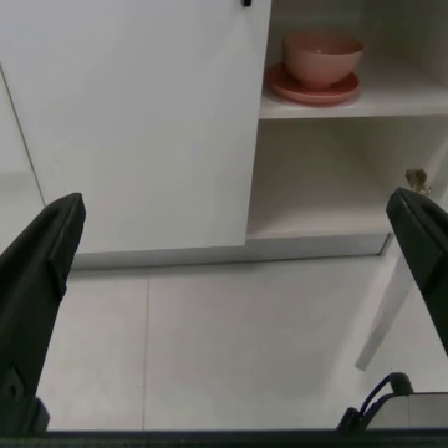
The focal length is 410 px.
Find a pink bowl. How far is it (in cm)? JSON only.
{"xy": [334, 61], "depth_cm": 69.5}
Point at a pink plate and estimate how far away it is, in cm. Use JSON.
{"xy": [329, 97], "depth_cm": 70.9}
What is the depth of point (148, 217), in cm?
79.2
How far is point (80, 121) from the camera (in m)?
0.654
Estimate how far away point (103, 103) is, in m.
0.639
